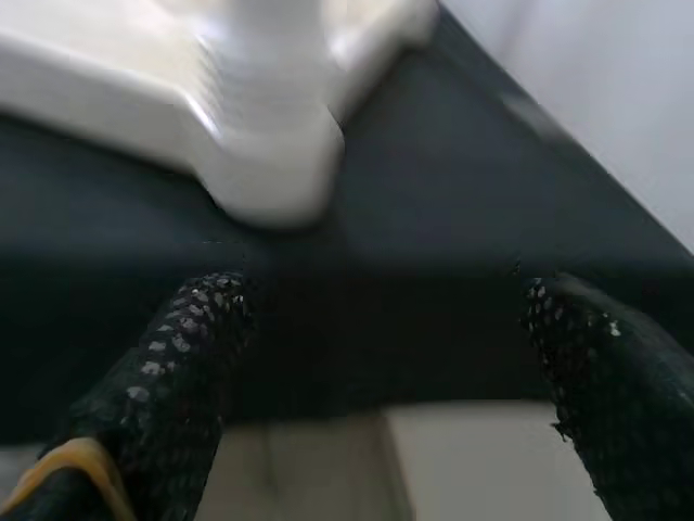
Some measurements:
depth from camera for the white corner socket at pixel column 272, row 163 -> 172mm
From the camera, how far is the point at column 475, row 164? -> 250mm
Report the depth value at the point at column 254, row 190. -> 179mm
What depth would a depth sensor at the camera report for the point at column 621, row 15? -> 325mm
